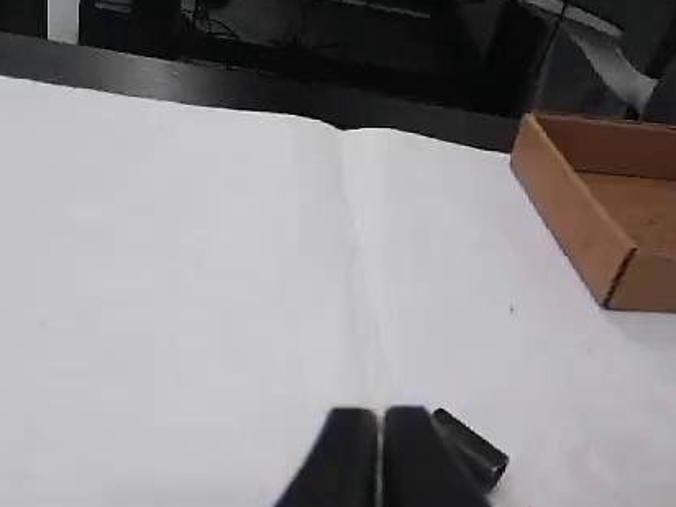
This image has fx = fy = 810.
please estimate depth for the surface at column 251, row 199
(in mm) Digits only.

444

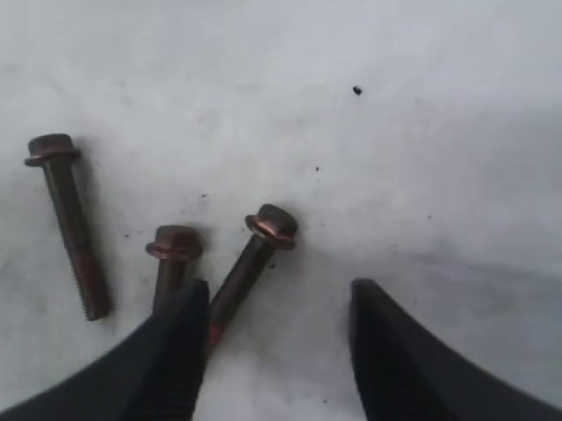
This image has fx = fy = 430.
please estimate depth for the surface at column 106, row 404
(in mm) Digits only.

62

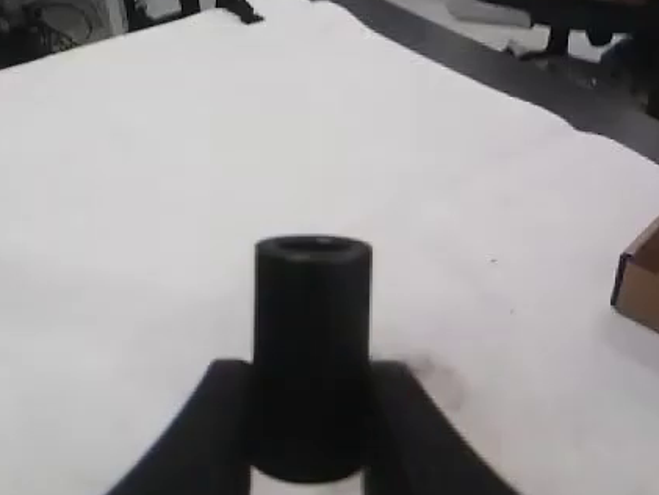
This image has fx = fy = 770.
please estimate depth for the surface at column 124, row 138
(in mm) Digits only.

626

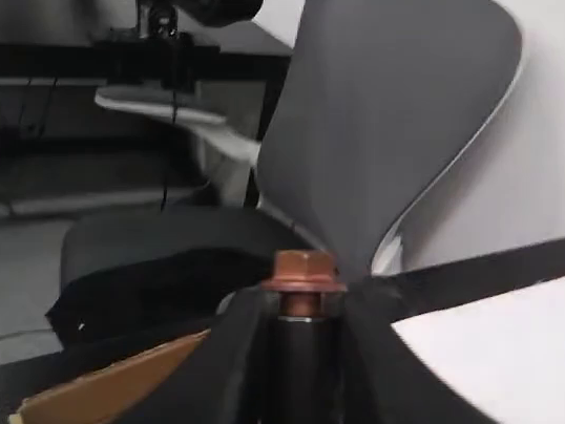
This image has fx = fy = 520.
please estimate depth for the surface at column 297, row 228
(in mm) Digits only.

1044

